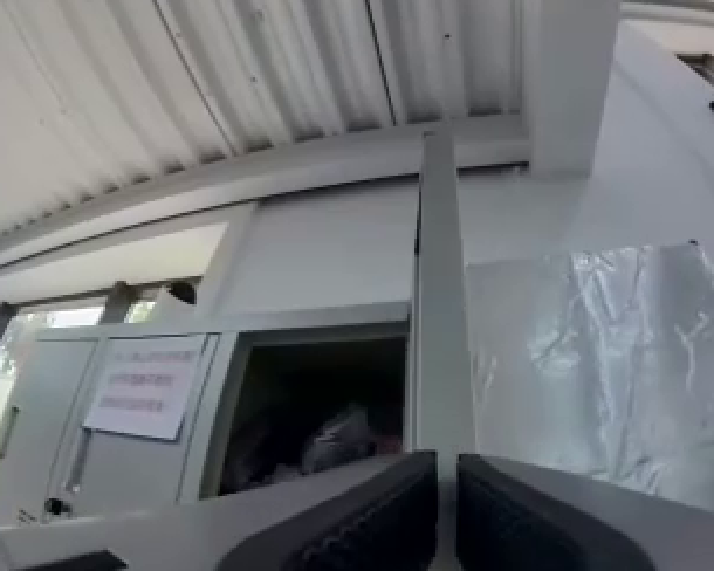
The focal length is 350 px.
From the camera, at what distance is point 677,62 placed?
4.588ft

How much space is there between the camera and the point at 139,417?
1.553 ft

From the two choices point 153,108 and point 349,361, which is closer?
point 349,361

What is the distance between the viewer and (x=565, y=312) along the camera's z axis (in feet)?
1.43

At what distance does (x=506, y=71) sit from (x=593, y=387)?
117.9 cm

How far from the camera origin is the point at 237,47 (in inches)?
46.27

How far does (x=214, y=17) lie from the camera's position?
1090 millimetres

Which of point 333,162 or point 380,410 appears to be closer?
point 380,410

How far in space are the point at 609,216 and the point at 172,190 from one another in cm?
177.2

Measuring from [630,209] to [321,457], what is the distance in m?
1.14

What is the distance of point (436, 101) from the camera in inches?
48.87

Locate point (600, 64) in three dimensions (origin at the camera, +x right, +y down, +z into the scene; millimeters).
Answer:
(661, -654, 755)

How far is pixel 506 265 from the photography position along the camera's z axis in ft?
1.67

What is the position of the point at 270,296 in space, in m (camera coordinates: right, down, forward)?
(-0.279, 0.034, 1.169)

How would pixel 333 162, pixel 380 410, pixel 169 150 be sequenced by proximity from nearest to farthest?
pixel 380 410, pixel 333 162, pixel 169 150

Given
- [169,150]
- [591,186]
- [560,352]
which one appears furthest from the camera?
[169,150]

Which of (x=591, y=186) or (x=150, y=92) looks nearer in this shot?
(x=591, y=186)

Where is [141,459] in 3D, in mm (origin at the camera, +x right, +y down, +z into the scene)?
(-294, 224, 434)

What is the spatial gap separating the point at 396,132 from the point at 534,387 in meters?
1.17

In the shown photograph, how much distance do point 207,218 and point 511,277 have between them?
1393 millimetres

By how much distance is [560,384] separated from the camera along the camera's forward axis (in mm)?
378

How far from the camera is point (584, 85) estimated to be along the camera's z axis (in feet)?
2.69

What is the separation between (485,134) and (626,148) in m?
0.59
